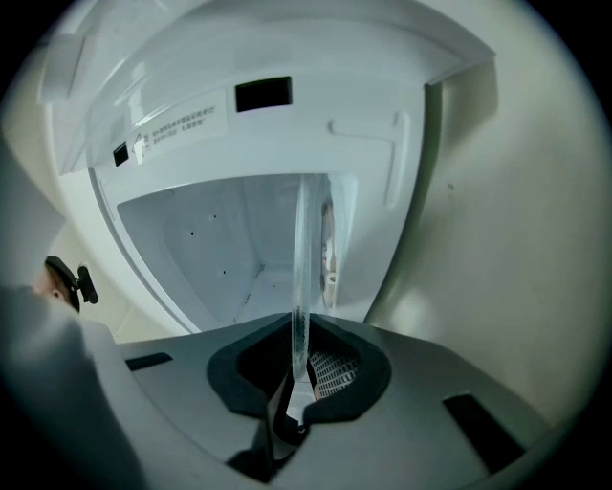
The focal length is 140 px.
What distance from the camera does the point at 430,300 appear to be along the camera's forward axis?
0.07 m

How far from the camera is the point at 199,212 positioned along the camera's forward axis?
0.20m

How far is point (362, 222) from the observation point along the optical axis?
0.229 feet

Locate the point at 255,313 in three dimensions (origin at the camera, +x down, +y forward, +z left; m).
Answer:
(0.160, 0.306, 0.116)

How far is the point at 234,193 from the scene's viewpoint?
0.977ft

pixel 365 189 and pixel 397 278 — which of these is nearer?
pixel 365 189

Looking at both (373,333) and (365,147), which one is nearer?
(365,147)

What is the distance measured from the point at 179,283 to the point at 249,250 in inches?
9.25

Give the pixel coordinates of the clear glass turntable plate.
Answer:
[298,259]

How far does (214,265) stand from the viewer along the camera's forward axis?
24.1 centimetres

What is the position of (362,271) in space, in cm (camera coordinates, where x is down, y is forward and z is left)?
(1.7, 8.9, -3.7)

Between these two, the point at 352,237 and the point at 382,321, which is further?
the point at 382,321

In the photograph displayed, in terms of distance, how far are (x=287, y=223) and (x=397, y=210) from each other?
31.9 centimetres

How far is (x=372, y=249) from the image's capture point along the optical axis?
7.9 cm

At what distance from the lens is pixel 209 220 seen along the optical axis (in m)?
0.23

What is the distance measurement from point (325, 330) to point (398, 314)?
0.06m

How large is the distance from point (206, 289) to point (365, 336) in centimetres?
24.5

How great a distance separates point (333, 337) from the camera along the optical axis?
2.86 inches
